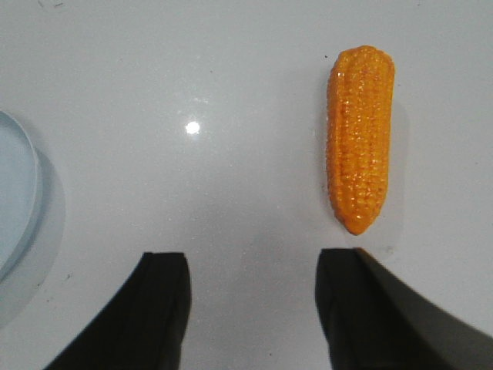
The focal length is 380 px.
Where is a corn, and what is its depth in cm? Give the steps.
Position in the image: (362, 75)
Edges: (352, 232), (362, 45)
Size in the image = sqrt((362 - 352)^2 + (232 - 45)^2) = 187 px
Actual size: about 13.5 cm
Distance = focal length * actual size / size in the image = 380 * 13.5 / 187 = 27.4 cm
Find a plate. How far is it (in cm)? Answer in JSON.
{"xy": [21, 186], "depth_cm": 32.0}
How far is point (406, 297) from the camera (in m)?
0.08
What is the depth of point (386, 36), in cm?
32.8
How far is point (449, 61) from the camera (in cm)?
31.1
